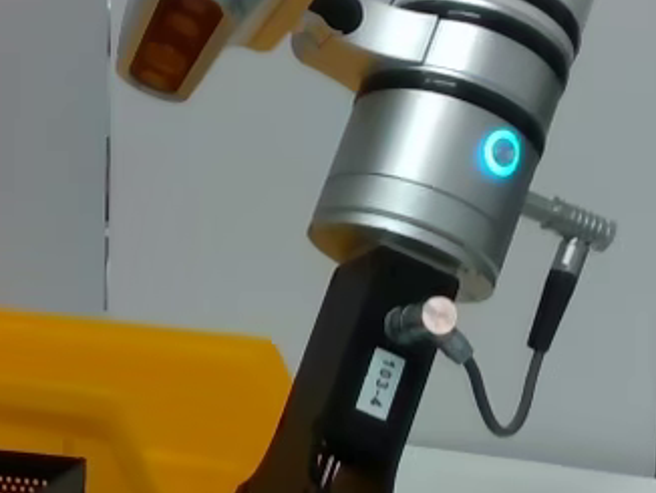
Relative to the camera, the surface at (648,451) sits at a depth of 33 inches.
From where the picture was taken, the surface at (256,333) is about 35 inches away.
Of the pair the surface at (238,367) and the surface at (180,266), the one farther out is the surface at (180,266).
